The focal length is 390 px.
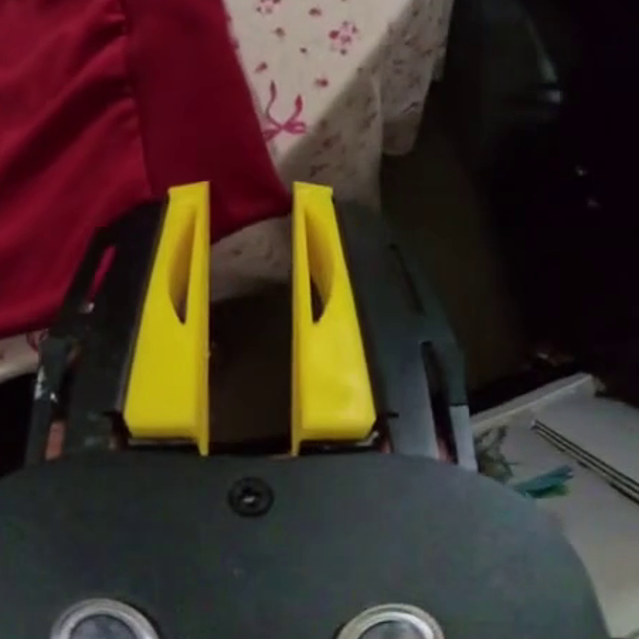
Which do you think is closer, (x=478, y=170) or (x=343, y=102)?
(x=343, y=102)

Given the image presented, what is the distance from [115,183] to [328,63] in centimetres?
12.6

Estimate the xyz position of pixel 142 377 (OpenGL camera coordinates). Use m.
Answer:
(-0.031, -0.012, -0.068)

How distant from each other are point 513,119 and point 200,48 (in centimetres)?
63.3

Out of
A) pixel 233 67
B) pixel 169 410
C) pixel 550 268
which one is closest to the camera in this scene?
pixel 169 410

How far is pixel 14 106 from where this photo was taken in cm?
16.6

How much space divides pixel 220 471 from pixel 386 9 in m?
0.21

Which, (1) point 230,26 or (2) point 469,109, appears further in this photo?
(2) point 469,109

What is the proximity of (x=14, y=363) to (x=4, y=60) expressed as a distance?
200mm

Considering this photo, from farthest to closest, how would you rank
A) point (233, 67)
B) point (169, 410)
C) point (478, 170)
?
point (478, 170) → point (233, 67) → point (169, 410)

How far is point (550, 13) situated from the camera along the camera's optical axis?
1.310 feet

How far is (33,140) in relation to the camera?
165 mm

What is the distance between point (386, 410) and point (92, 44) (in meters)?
0.24

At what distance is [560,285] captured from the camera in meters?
0.63

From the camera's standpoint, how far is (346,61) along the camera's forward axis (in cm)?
16.7

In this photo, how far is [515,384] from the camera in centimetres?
84.6

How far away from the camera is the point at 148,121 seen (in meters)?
0.17

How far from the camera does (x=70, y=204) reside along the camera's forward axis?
0.566 feet

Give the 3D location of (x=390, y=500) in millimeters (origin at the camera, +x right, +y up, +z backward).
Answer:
(11, -26, -56)

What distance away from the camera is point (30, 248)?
17.4 cm

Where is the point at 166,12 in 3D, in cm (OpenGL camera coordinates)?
(-7.9, 16.1, -15.4)

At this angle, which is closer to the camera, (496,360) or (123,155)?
(123,155)

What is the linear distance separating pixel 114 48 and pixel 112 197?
0.09 meters
